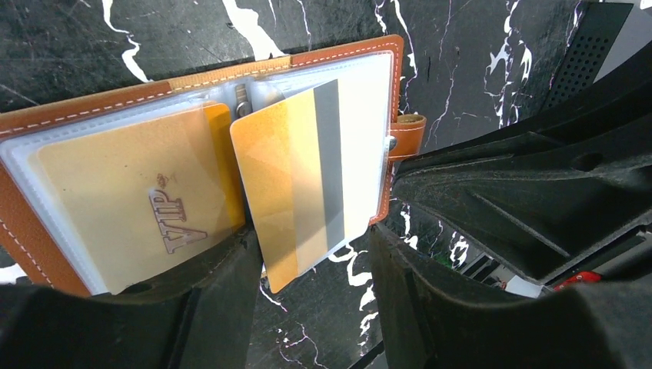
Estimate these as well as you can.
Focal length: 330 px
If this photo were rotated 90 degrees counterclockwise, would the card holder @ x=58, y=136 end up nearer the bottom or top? bottom
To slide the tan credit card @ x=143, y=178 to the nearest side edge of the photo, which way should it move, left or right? left
